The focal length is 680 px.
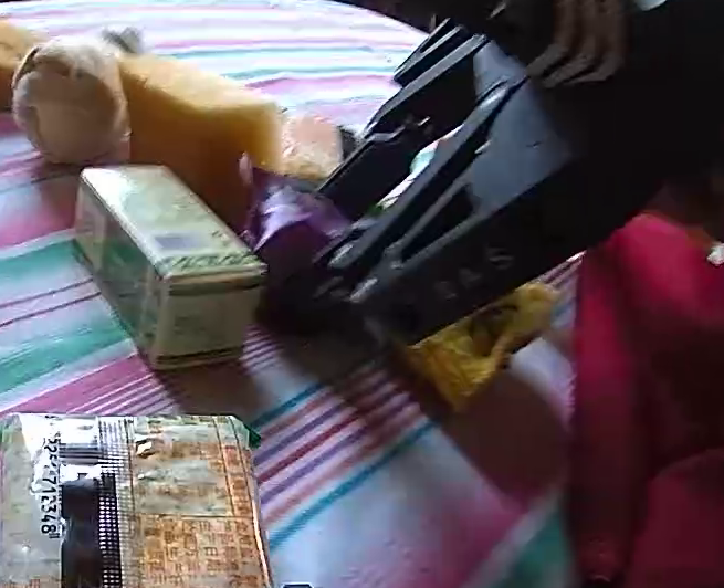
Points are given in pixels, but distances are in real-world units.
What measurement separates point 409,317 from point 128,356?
0.08m

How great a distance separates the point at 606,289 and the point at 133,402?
0.609 ft

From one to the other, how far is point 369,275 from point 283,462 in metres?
0.05

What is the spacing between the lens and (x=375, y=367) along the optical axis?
0.720ft

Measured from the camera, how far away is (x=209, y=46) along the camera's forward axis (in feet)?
1.59

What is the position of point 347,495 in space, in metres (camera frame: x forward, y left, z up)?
(0.172, 0.003, -0.052)

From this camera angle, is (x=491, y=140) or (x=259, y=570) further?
(x=491, y=140)

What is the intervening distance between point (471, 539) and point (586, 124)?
11.3 cm

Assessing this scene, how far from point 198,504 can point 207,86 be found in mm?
173

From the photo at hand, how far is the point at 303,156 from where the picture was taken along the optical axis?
0.929 feet

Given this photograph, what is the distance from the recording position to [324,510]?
16.5 centimetres

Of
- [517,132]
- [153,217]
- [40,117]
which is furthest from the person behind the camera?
[40,117]

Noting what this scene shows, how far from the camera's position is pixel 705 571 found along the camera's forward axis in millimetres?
143

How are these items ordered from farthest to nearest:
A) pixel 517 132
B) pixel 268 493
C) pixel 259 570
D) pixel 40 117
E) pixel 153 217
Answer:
pixel 40 117 → pixel 153 217 → pixel 268 493 → pixel 517 132 → pixel 259 570

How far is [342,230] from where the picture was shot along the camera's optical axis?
0.23 m

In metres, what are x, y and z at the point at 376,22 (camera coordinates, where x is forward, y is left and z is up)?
(0.772, -0.036, 0.321)

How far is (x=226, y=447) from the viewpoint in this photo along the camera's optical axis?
12.4 cm

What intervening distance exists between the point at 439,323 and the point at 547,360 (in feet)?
0.42

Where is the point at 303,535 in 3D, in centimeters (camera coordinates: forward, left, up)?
(15.6, 1.3, -5.8)

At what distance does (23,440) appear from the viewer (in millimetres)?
109

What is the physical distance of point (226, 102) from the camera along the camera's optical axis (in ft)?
0.75

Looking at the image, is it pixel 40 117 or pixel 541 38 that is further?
pixel 40 117

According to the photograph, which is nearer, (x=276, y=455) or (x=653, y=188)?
(x=653, y=188)
